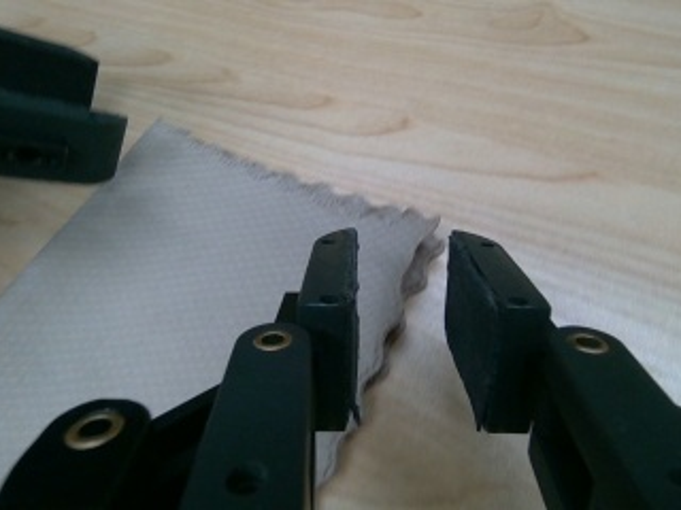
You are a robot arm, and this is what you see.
what's the real distance the surface at x=158, y=275 to the surface at x=528, y=166
No need to be exact. 0.13 m.
I want to know how far the cloth near x=179, y=264 is from the camera. No need to be exact. 0.16 m.
From the viewpoint of this shot, is the surface at x=181, y=351 under 0.07 m away? (Y/N) N.
Not the pixel distance, the real one: how far is the cloth near x=179, y=264 from the surface at x=426, y=58? No need to be exact. 0.12 m.
What distance separates the surface at x=158, y=275 from the camera? No need to be exact. 0.16 m.
Tell me how far into the scene the surface at x=56, y=249 sits, measured from the camera. No need to be exact. 0.17 m.
